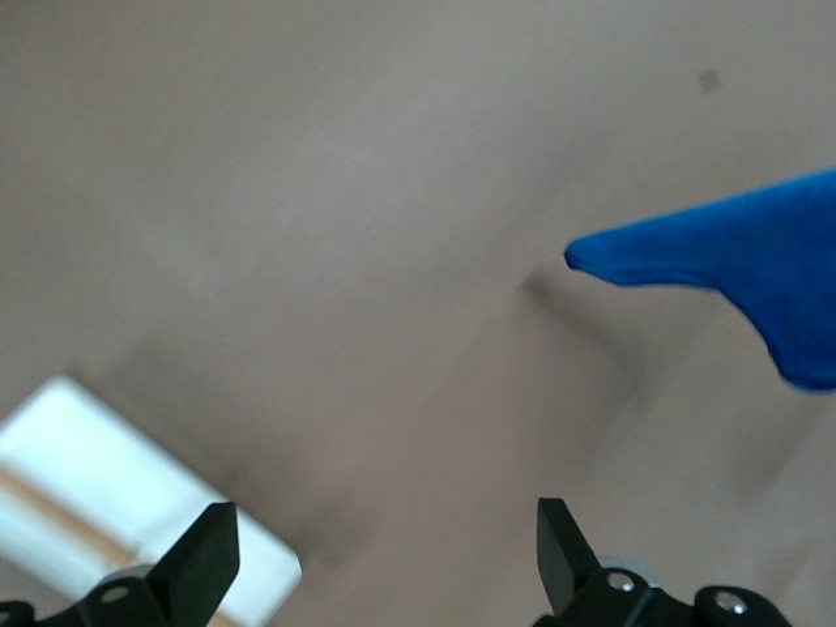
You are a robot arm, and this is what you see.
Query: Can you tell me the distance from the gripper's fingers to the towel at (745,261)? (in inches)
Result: Roughly 12.3 inches.
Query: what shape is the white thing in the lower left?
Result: rectangular with rounded corners
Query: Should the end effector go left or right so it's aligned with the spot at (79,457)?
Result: It's left for the spot at (79,457).
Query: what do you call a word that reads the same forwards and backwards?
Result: it's called a palindrome.
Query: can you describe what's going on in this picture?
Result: a robot gripper's two black fingers reach in from the bottom edge over a plain greyish-beige surface. a blue fabric-like item pokes in from the right, and a white object with a tan stripe sits at the lower left. the view is a bit blurry and there are soft shadows on the surface.
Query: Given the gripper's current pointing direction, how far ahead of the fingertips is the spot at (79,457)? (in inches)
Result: The spot at (79,457) is 8.0 inches ahead.
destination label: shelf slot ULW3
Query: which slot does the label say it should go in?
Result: slot ULW3
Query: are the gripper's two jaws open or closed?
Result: open
